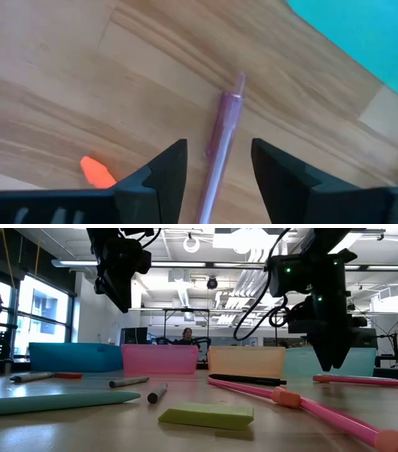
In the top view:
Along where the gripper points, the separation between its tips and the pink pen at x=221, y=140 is 1.9 cm.
